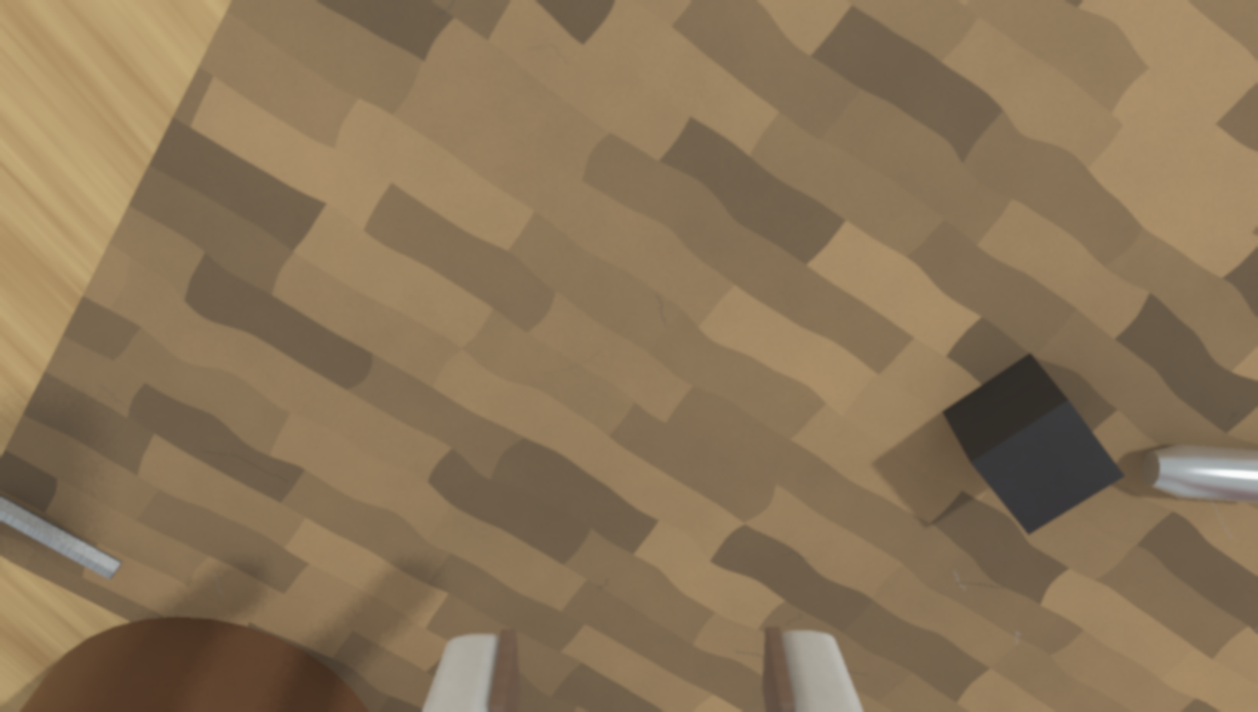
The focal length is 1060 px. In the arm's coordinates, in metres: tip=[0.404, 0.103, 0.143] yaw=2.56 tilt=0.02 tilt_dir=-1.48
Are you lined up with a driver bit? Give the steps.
Driver bit: pixel (58, 539)
Spot straight below the gripper: (641, 337)
Error right in the image: about -0.146 m
Error up in the image: about -0.051 m
Image right, in the arm's axes = (cos(yaw), sin(yaw)) = (cos(2.56), sin(2.56)) = (-0.836, 0.549)
Image up, in the arm's axes = (-sin(yaw), cos(yaw)) = (-0.549, -0.836)
Move = error right * image right + error up * image up = -0.146 * (-0.836, 0.549) + (-0.051) * (-0.549, -0.836) = (0.150, -0.038) m
Goal = tip + move = (0.404, 0.103) + (0.150, -0.038) = (0.554, 0.065) m
Length of the move = sqrt(0.150^2 + (-0.038)^2) = 0.155 m
Lined up (within 0.02 m)? 0.155 >= 0.02, so no
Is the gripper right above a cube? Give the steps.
Cube: pixel (1031, 444)
Spot straight below the gripper: (641, 337)
Error right in the image: about 0.083 m
Error up in the image: about -0.016 m
Image right, in the arm's axes = (cos(yaw), sin(yaw)) = (cos(2.56), sin(2.56)) = (-0.836, 0.549)
Image up, in the arm's axes = (-sin(yaw), cos(yaw)) = (-0.549, -0.836)
Move = error right * image right + error up * image up = 0.083 * (-0.836, 0.549) + (-0.016) * (-0.549, -0.836) = (-0.061, 0.059) m
Goal = tip + move = (0.404, 0.103) + (-0.061, 0.059) = (0.343, 0.162) m
Length of the move = sqrt((-0.061)^2 + 0.059^2) = 0.085 m
Lined up (within 0.02 m)? 0.085 >= 0.02, so no
